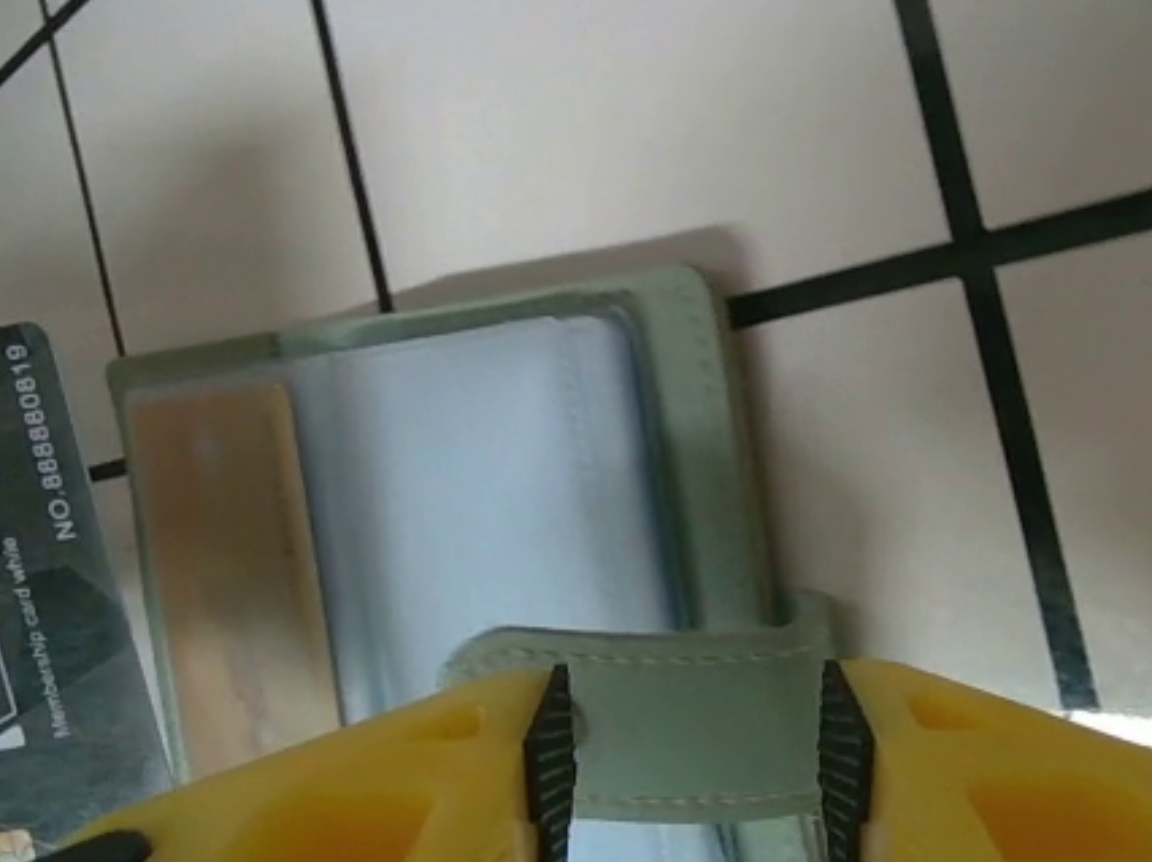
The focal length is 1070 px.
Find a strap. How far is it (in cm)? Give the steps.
Pixel: (693, 720)
Opposite edges: (633, 633), (655, 821)
Span in the image = sqrt((655 - 633)**2 + (821 - 633)**2) = 189 px
True span ~ 2.1 cm
Distance = focal length * true span / span in the image = 1070 * 2.1 / 189 = 11.9 cm
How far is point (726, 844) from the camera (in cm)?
13.3
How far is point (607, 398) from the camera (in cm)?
13.4
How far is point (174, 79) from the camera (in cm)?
20.8
